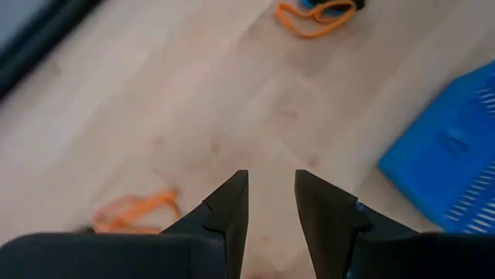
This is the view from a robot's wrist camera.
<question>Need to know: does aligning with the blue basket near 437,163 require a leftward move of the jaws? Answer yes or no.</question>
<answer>No.</answer>
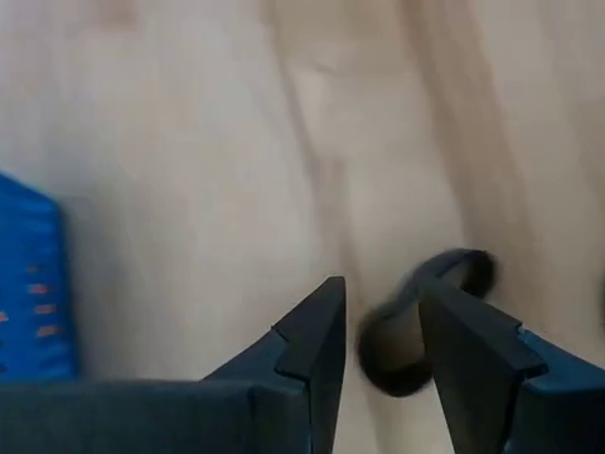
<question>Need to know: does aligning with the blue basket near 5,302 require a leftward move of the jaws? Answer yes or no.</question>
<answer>Yes.</answer>
